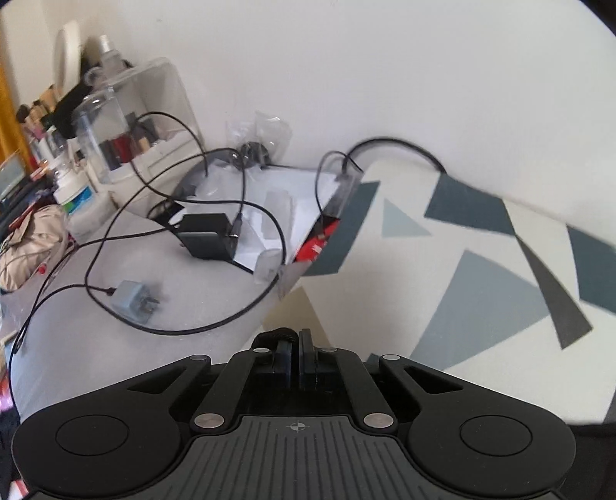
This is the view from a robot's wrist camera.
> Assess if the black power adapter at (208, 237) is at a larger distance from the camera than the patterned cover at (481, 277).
yes
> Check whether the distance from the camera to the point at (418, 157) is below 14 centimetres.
no
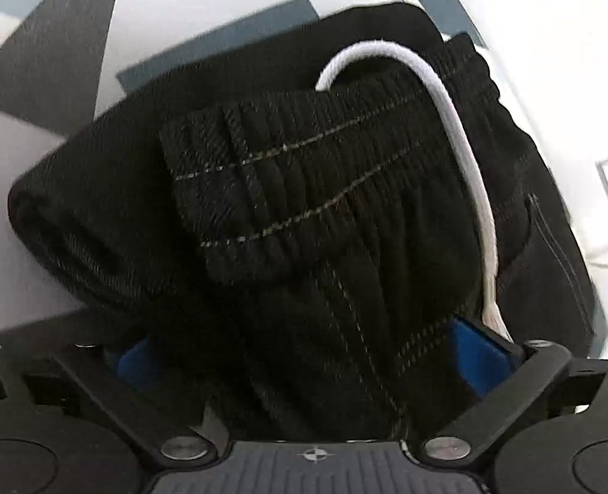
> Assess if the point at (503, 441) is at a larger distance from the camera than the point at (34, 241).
no
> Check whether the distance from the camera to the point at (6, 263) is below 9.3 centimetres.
no
